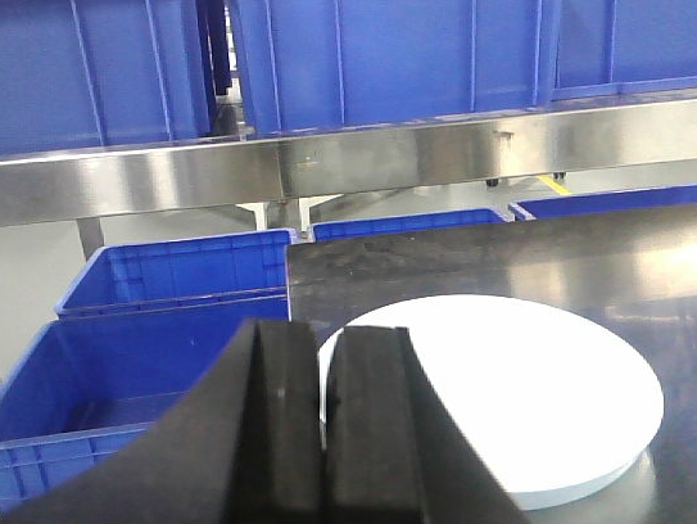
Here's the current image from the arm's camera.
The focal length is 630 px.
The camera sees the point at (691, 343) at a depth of 0.416 m.
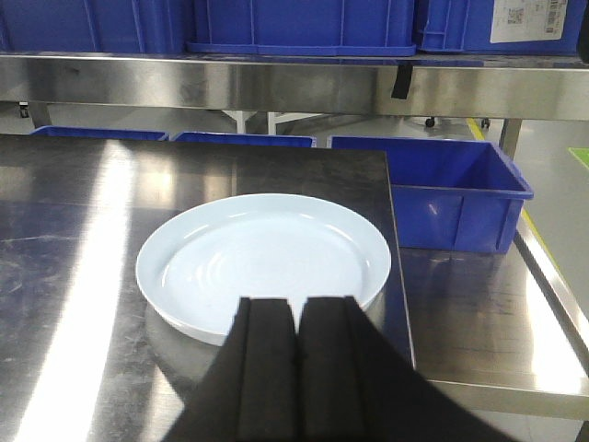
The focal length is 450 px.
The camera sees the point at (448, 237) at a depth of 0.935 m.
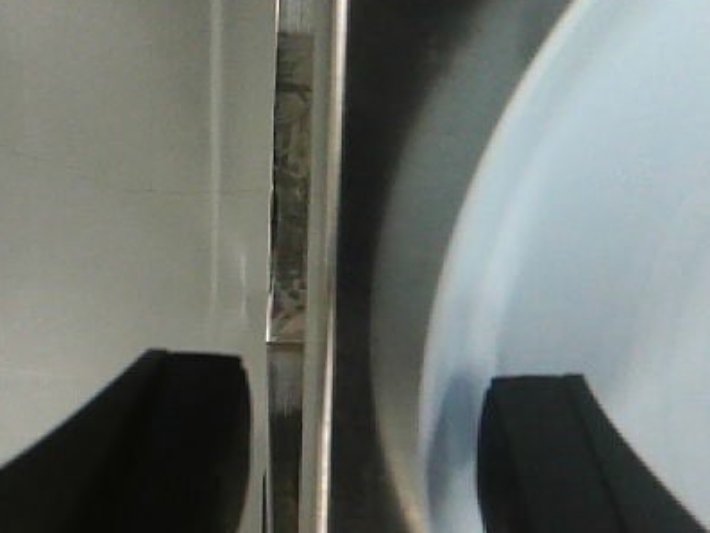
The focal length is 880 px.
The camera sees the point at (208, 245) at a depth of 0.892 m.
